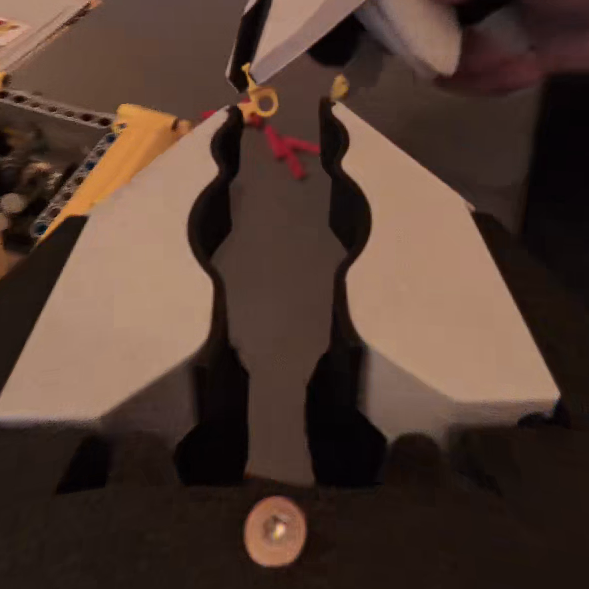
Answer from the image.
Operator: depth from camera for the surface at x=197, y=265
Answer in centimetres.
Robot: About 8.5 centimetres from the camera.
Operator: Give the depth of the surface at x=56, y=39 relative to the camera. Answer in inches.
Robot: About 11.9 inches from the camera.
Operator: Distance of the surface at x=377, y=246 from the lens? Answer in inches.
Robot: The camera is 3.5 inches from the surface at x=377, y=246.
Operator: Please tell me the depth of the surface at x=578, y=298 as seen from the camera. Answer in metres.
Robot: It's roughly 0.216 metres from the lens.
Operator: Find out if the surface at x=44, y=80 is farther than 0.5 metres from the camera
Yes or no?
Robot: no
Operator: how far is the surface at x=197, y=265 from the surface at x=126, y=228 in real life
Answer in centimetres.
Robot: I'd say 1.6 centimetres.
